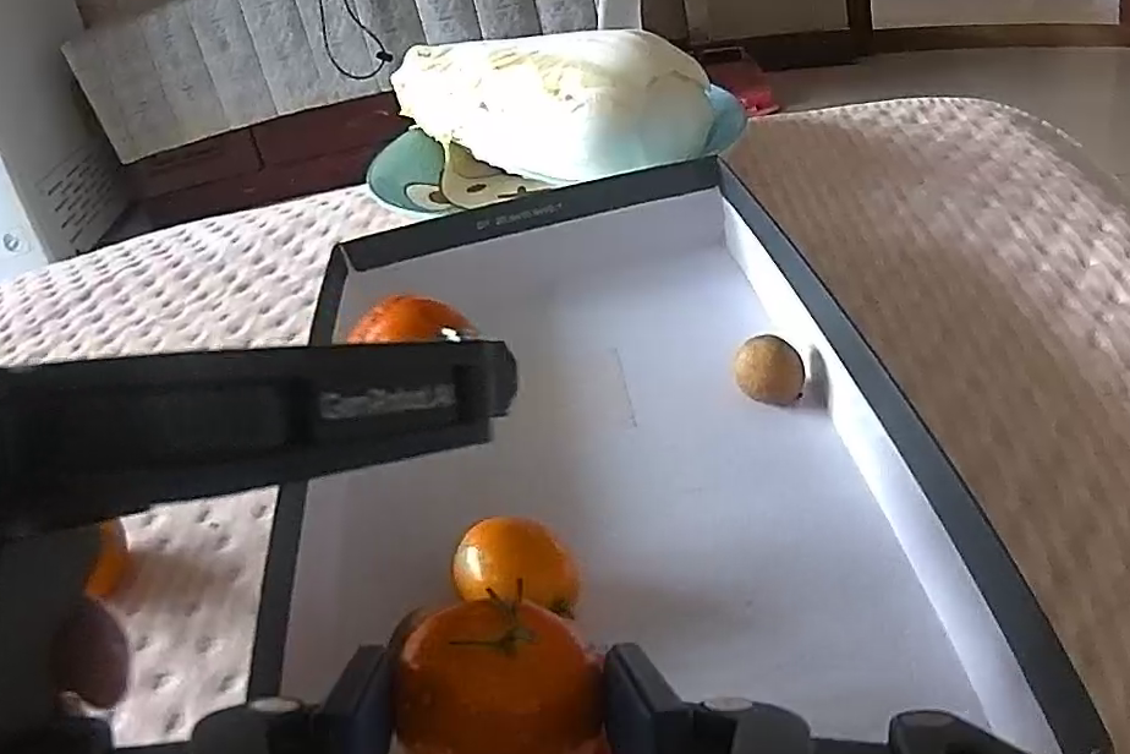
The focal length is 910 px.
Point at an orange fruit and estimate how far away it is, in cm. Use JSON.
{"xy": [516, 563], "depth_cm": 23.0}
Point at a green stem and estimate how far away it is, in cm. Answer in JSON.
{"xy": [503, 632], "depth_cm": 12.8}
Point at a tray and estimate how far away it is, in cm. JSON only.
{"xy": [841, 481], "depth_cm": 26.5}
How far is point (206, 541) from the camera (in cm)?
31.6
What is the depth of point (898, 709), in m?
0.200
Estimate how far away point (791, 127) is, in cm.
48.8
